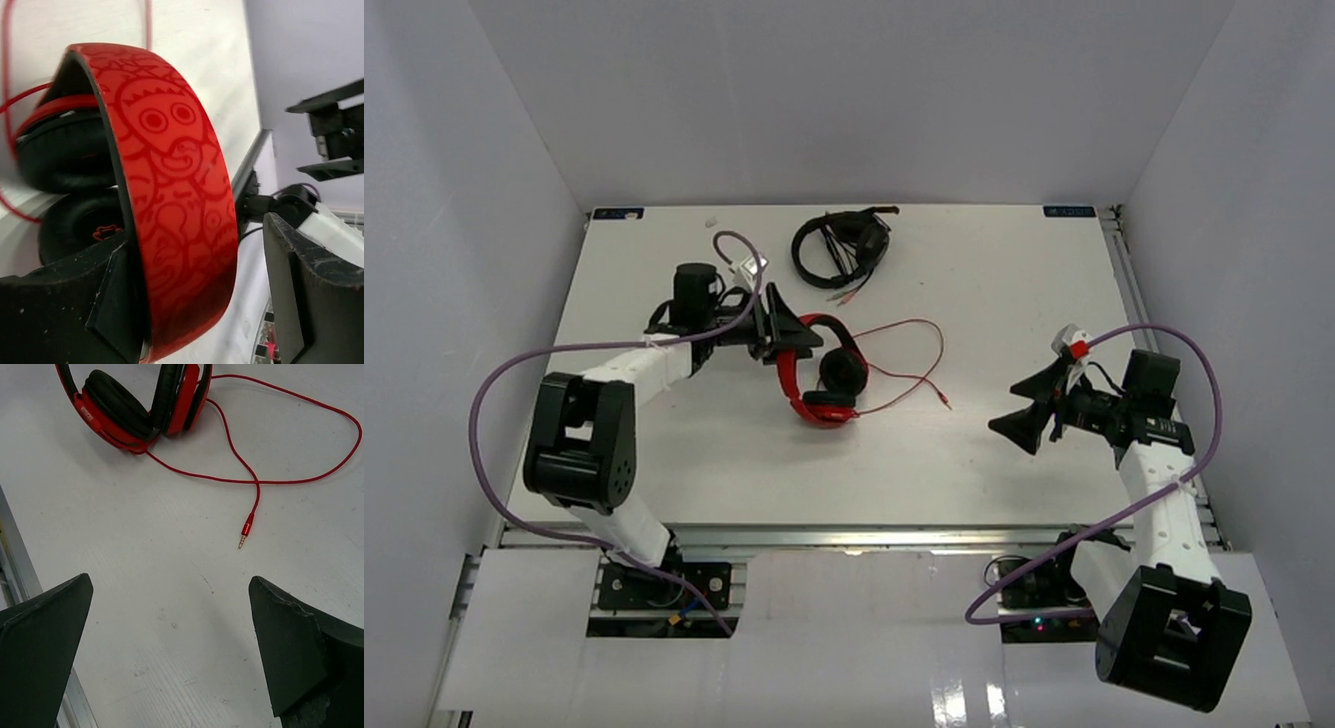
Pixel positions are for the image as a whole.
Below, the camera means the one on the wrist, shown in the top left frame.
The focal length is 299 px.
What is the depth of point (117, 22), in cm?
27.5
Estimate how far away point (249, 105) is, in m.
0.630
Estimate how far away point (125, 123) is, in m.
0.087
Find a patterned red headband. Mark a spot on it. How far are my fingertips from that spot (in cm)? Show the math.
Where the fingertips would meet: pixel (212, 218), depth ≈ 14.9 cm
Patterned red headband: pixel (176, 174), depth ≈ 9.1 cm
Forward = object depth − fingertip depth = 9.1 − 14.9 = -5.8 cm
Right of the fingertips ≈ -0.9 cm
Down from the fingertips ≈ -2.0 cm
Distance = √(forward² + right² + down²) = √((-5.8)² + (-0.9)² + (-2.0)²) = 6.2 cm
